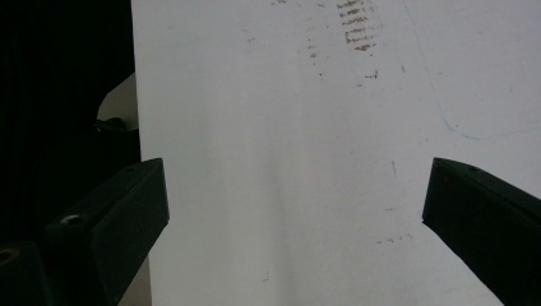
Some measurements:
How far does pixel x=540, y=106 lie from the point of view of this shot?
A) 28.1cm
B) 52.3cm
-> A)
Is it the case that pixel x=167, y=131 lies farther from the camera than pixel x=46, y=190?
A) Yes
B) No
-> B)
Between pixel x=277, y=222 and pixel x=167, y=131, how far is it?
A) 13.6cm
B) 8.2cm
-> A)
